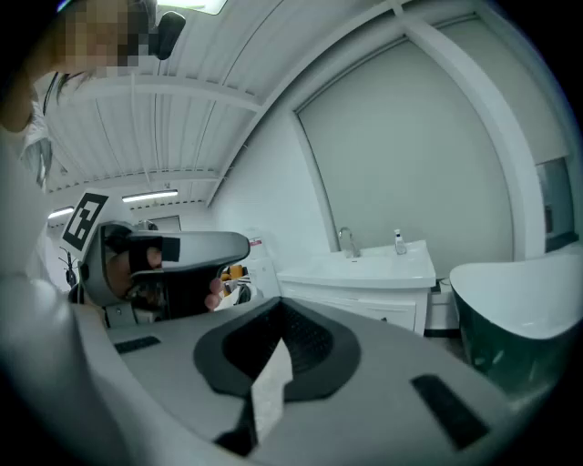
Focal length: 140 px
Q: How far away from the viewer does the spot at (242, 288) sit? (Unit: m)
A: 1.71 m.
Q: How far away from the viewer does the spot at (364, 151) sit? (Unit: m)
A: 0.97 m.
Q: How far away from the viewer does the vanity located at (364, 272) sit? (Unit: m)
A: 0.66 m.
